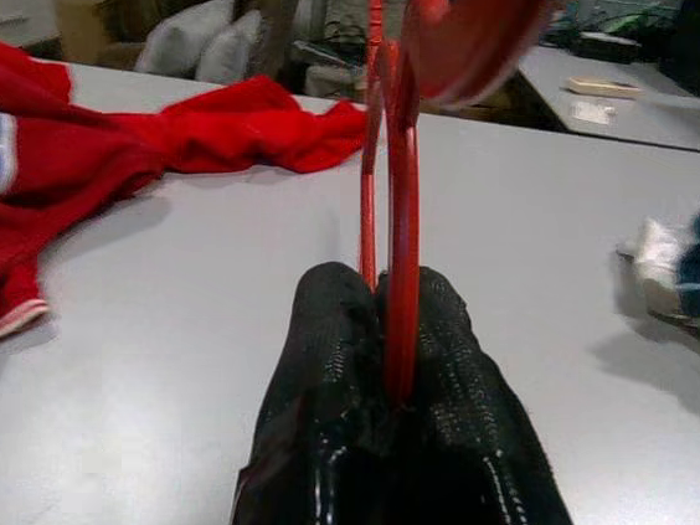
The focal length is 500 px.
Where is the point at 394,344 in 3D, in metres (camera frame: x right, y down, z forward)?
(0.005, 0.010, 0.064)

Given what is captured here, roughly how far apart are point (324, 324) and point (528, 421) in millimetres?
28

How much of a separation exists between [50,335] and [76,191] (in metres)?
0.141

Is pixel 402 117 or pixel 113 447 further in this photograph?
pixel 113 447

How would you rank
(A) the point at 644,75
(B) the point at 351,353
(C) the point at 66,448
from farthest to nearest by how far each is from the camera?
(A) the point at 644,75, (C) the point at 66,448, (B) the point at 351,353

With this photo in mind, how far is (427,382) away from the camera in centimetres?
6.2

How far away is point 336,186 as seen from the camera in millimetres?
454

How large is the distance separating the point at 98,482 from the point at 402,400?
191 millimetres

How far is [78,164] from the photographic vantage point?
0.359m

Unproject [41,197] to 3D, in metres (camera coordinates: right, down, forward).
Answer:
(-0.217, -0.045, 0.348)

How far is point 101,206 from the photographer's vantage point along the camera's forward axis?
379 millimetres

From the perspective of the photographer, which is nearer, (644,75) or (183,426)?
(183,426)

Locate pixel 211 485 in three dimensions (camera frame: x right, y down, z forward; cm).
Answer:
(-5.7, 9.2, 20.9)

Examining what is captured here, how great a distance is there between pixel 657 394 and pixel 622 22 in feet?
4.018

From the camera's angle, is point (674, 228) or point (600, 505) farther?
point (674, 228)

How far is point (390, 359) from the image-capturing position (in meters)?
0.064

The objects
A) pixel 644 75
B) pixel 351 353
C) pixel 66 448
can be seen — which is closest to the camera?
pixel 351 353

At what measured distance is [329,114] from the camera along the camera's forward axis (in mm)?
538

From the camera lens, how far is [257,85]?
52.2 centimetres

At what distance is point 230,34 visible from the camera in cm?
124.9

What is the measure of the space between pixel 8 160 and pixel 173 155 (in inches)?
4.99

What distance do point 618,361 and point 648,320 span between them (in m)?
0.060

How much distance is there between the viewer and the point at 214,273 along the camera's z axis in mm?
327
